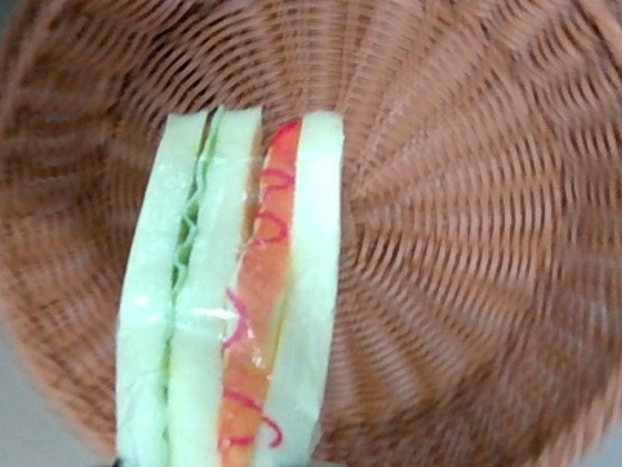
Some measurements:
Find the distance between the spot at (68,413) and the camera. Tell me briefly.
Around 272 millimeters.

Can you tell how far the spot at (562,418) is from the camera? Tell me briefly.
Maybe 257 millimeters.

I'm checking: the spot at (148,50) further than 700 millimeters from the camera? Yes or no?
No

